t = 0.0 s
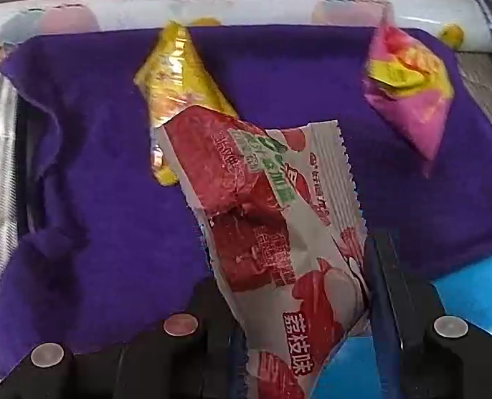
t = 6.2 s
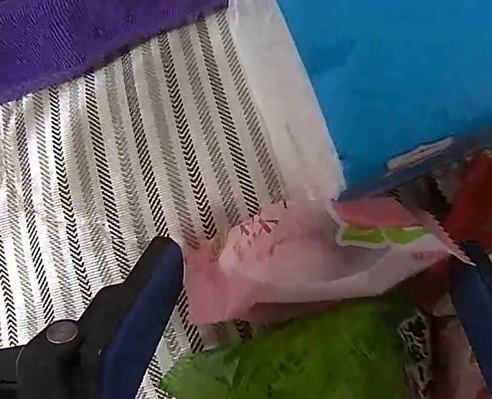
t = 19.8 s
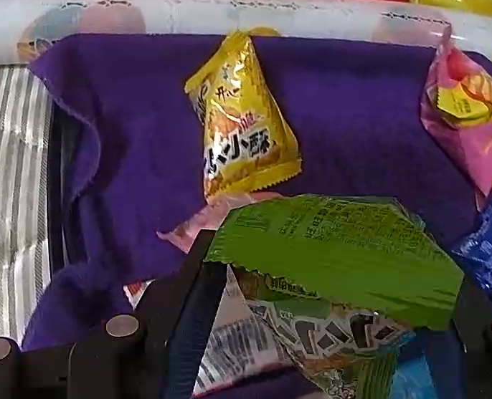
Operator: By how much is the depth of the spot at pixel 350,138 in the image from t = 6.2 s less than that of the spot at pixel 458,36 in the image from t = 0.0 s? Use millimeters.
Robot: 285 millimetres
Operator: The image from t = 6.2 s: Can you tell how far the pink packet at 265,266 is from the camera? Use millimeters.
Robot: 104 millimetres
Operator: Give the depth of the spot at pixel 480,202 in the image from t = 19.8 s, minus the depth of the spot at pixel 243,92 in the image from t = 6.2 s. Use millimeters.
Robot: 125 millimetres
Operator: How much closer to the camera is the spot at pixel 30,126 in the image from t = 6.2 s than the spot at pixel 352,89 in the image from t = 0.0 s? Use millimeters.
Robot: 182 millimetres
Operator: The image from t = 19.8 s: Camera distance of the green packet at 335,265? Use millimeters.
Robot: 84 millimetres
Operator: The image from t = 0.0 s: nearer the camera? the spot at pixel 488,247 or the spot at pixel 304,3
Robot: the spot at pixel 488,247
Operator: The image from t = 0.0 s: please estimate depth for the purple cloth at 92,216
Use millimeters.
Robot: 248 millimetres
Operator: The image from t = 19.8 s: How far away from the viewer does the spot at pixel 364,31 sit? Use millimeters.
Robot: 291 millimetres
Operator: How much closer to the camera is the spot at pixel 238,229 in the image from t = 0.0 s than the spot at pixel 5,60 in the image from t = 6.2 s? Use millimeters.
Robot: 56 millimetres
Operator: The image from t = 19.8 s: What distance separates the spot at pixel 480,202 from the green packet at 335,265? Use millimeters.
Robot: 248 millimetres
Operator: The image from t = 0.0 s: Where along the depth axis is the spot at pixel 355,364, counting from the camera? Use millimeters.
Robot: 181 millimetres
